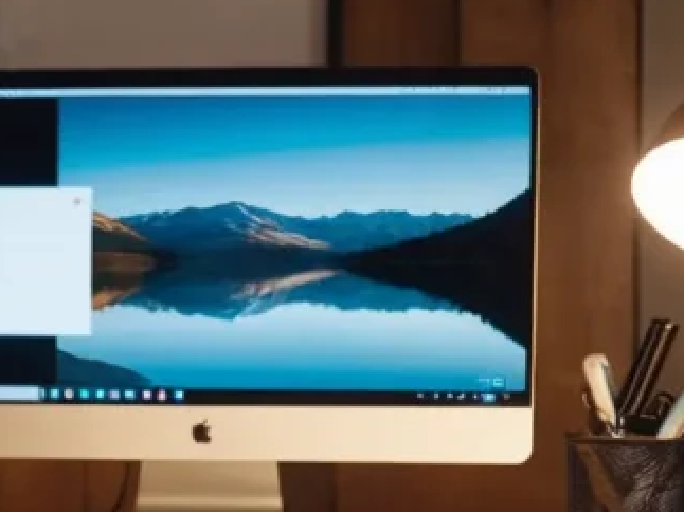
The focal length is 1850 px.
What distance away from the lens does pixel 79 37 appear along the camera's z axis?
1.97 meters

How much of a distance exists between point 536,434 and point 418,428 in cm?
29

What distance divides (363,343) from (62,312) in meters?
0.28

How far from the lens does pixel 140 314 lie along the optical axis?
5.57 ft

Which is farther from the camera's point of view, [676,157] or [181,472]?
[181,472]

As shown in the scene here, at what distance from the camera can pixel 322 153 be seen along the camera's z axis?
1699 millimetres

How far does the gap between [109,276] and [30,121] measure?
0.53 ft

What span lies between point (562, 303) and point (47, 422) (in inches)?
22.3

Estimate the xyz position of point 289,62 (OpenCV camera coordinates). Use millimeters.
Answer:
(-56, -203, 1944)

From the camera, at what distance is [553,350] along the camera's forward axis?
6.35 feet

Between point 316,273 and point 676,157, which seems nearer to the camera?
point 676,157

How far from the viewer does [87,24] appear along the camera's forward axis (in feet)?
6.47

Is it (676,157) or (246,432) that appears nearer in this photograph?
(676,157)

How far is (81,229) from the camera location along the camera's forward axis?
1710 millimetres

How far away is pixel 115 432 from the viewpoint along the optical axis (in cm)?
168

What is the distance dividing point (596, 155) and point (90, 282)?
56cm

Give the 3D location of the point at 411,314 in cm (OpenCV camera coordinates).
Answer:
(6, 5, 169)

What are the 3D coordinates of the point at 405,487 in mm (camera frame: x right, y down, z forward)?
(67, 245, 1956)

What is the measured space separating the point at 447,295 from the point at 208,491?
0.30 meters

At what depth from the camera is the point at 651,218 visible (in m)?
1.45

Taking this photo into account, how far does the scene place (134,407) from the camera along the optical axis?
1.69m
